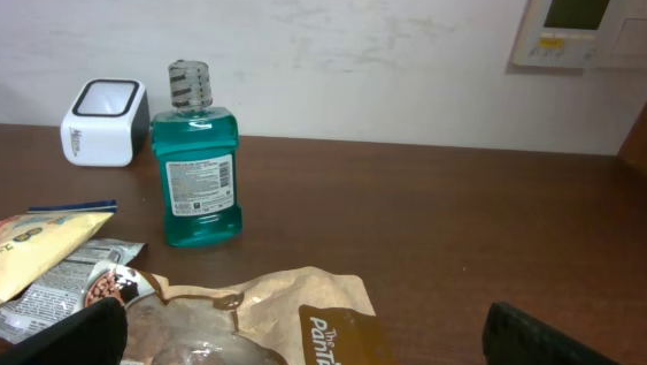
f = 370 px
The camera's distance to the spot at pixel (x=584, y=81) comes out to 621 mm.
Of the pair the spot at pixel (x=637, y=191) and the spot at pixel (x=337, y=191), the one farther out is the spot at pixel (x=637, y=191).
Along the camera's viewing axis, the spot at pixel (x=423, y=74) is 599 mm out.
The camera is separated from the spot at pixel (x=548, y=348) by 73 mm.
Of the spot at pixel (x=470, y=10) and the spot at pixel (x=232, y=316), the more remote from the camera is the spot at pixel (x=470, y=10).
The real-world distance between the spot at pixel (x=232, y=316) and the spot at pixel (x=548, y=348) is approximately 228 mm.
